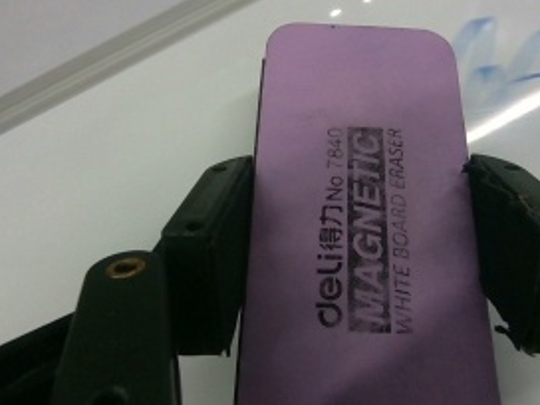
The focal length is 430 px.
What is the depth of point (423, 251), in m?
0.084
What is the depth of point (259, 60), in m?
0.160
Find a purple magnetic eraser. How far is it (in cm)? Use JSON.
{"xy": [368, 338], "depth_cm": 7.7}
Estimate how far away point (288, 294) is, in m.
0.079
